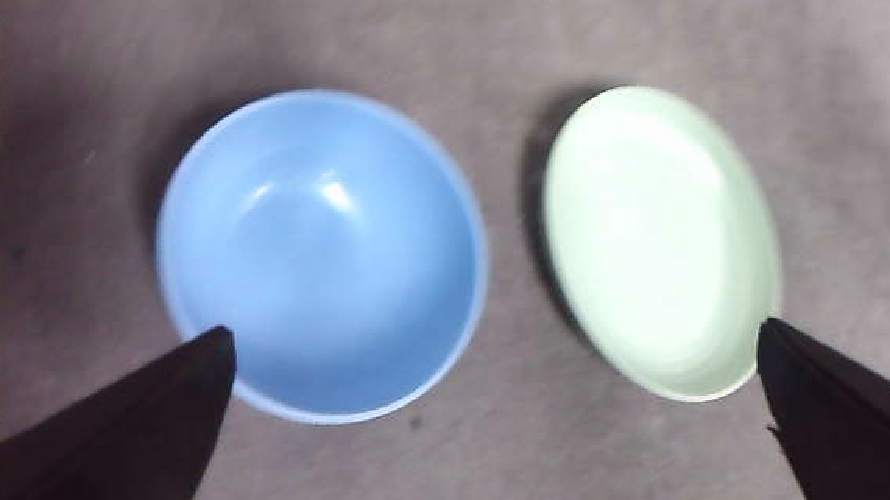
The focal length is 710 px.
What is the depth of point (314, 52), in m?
0.37
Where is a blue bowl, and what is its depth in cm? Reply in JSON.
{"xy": [323, 229], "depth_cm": 34.3}
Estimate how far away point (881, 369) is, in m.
0.57
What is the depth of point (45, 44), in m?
0.30
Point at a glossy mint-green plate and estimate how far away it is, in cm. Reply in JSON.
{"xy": [663, 245], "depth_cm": 46.6}
